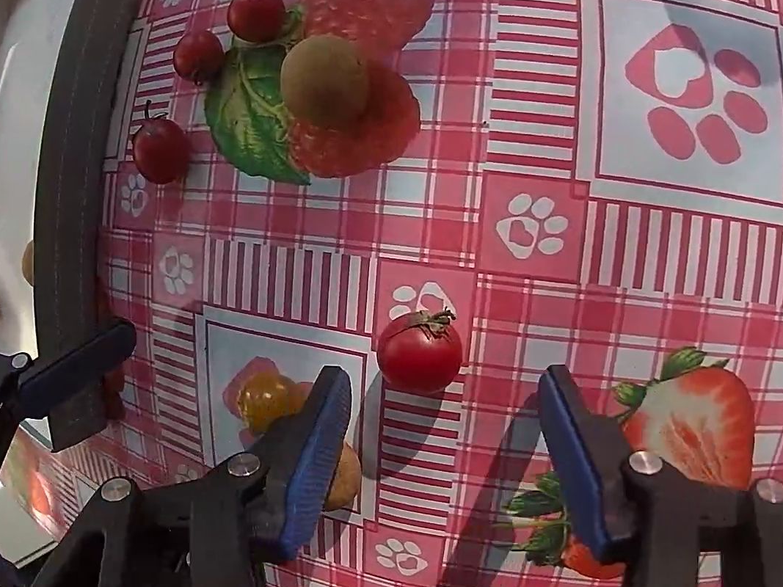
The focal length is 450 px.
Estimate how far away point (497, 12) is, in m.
0.12
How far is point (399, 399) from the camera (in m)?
0.14
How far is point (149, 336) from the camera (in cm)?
15.9
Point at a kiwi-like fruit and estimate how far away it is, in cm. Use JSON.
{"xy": [325, 75], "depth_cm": 11.5}
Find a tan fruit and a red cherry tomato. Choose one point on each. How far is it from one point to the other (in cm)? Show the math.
Tan fruit: pixel (349, 475), depth ~ 12.9 cm
Red cherry tomato: pixel (418, 346), depth ~ 11.5 cm
Gap across the image ~ 5.1 cm
Depth gap = 12.9 - 11.5 = 1.4 cm
Total distance = sqrt(gap across the image**2 + depth gap**2) = sqrt(5.1**2 + 1.4**2) = 5.3 cm
